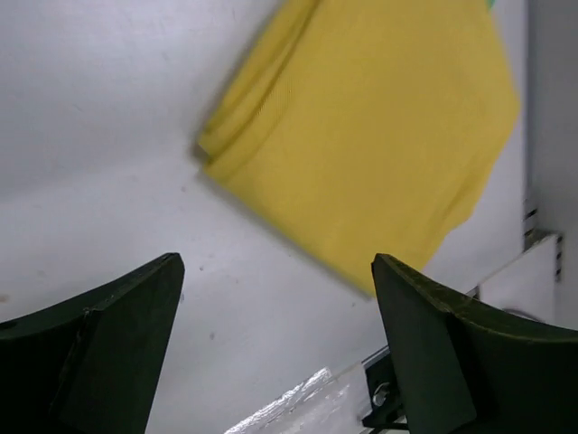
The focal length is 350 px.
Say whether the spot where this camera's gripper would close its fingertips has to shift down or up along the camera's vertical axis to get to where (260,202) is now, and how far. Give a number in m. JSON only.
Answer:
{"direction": "up", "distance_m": 0.031}

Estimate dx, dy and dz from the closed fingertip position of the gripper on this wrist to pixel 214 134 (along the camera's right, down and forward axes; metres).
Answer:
(-0.044, -0.073, 0.079)

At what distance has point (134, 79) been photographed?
0.228 m

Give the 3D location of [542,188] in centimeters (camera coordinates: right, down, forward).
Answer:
(38.7, -5.2, 54.0)

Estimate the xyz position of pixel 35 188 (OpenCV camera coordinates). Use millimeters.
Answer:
(-156, -21, 214)

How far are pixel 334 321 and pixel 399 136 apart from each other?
189 mm

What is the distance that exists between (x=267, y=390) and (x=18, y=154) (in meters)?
0.273

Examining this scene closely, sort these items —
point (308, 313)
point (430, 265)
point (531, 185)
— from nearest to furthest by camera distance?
point (308, 313)
point (430, 265)
point (531, 185)

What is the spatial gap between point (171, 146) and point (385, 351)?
1.044ft

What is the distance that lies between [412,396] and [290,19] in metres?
0.231

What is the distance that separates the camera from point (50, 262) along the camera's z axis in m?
0.225

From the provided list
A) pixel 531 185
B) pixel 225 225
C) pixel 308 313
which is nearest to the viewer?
pixel 225 225

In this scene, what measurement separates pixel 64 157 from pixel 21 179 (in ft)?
0.087

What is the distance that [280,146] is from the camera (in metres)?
0.243

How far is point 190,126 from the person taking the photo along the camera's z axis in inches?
9.91

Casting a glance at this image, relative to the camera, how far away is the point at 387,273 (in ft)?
0.427

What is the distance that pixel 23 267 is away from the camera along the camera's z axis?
0.717 ft

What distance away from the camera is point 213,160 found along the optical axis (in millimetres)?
239

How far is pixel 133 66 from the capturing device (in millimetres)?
227

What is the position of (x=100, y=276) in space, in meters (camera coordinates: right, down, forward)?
(-0.131, 0.037, 0.242)

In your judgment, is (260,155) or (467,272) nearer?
(260,155)

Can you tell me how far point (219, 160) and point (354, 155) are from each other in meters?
0.111

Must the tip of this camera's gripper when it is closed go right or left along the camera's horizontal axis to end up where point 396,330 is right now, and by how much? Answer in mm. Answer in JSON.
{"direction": "right", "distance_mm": 42}

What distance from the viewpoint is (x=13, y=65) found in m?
0.198

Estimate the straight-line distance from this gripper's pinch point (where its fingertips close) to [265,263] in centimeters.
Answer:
15.7

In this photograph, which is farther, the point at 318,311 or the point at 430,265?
the point at 430,265

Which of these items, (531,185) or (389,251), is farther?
(531,185)
